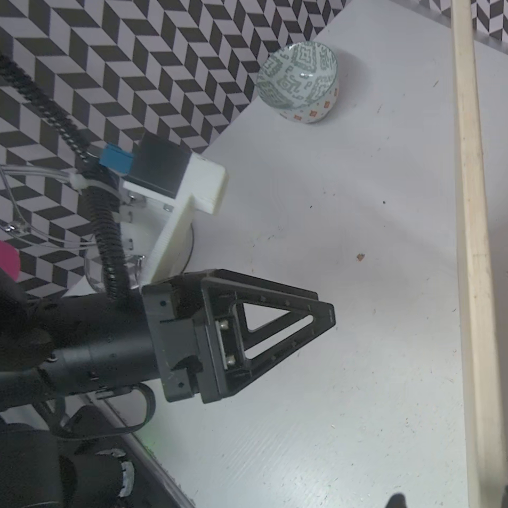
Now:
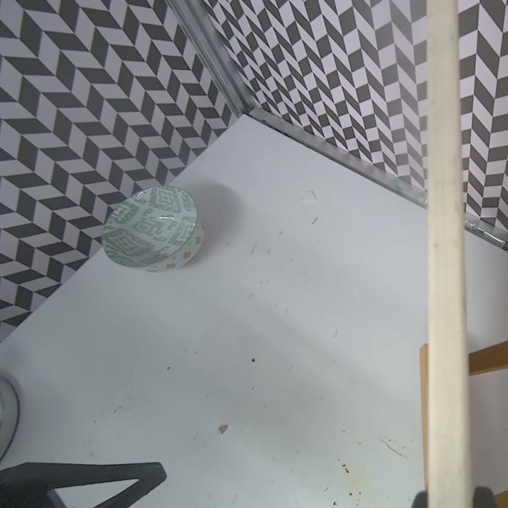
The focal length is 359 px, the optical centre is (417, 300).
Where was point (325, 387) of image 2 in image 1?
[451, 228]
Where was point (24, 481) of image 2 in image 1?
moved
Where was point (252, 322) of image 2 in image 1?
[381, 172]
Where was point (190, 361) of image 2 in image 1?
[328, 203]
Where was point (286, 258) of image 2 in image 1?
[409, 119]
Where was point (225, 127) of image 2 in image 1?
[342, 7]
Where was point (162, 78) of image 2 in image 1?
out of view
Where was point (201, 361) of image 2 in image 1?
[337, 203]
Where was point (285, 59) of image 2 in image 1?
out of view
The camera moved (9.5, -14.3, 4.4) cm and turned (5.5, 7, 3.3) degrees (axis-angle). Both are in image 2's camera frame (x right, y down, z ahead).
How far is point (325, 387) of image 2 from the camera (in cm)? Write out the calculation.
In image 1: (451, 228)
Lens distortion: small, but non-square pixels can throw off triangulation
Depth by eye ~ 43.7 cm
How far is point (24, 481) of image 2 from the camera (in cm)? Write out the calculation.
In image 1: it moved, so can't triangulate
Depth by eye ~ 23.6 cm
